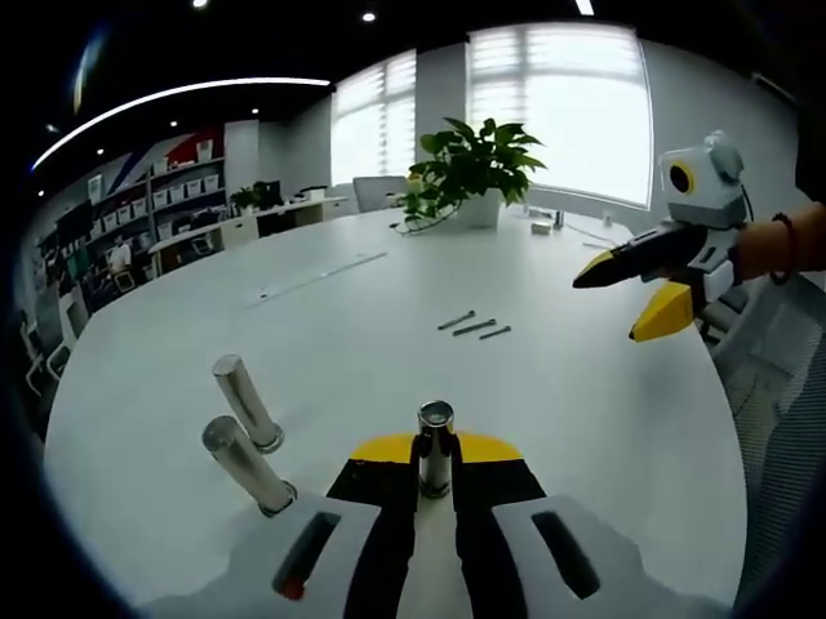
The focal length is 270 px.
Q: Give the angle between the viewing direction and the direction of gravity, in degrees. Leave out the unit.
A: 63
